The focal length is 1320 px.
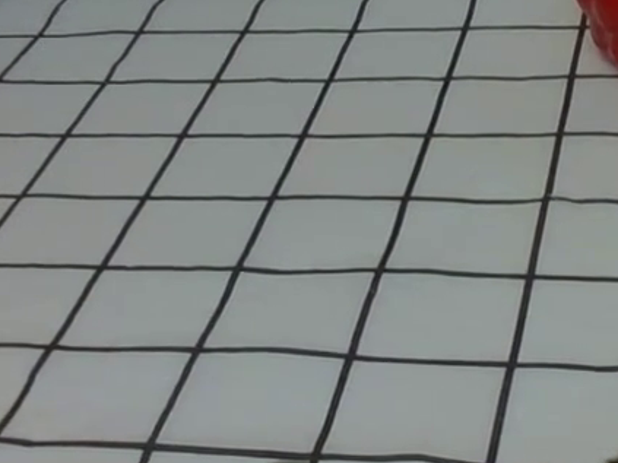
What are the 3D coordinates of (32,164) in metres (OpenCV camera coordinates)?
(-0.099, -0.024, 0.487)

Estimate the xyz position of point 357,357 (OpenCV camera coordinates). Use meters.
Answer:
(0.014, 0.035, 0.372)

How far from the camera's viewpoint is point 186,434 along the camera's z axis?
0.359 metres

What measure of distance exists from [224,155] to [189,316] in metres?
0.088

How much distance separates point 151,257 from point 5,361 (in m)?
0.057

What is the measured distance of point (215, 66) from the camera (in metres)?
0.525

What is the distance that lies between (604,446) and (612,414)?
11 mm

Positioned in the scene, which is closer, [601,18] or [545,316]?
[545,316]

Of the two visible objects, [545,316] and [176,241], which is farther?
[176,241]

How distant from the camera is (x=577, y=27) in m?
0.503

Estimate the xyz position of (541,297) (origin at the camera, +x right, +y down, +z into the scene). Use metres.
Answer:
(0.067, 0.019, 0.378)

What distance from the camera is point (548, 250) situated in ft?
1.296

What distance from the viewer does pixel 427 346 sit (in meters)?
0.370

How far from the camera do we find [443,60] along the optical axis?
0.499 meters

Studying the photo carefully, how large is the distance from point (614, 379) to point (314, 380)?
82 millimetres

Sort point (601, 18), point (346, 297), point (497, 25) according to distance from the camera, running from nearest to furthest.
point (346, 297), point (601, 18), point (497, 25)

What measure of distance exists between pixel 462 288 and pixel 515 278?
16 millimetres

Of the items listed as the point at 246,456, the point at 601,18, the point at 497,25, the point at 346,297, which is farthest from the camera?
the point at 497,25

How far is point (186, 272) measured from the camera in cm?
41.9

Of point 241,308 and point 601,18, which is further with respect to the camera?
point 601,18

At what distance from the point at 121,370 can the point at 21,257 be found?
7.4cm

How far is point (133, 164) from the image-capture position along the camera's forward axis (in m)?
0.476

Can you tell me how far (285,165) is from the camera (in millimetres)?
459
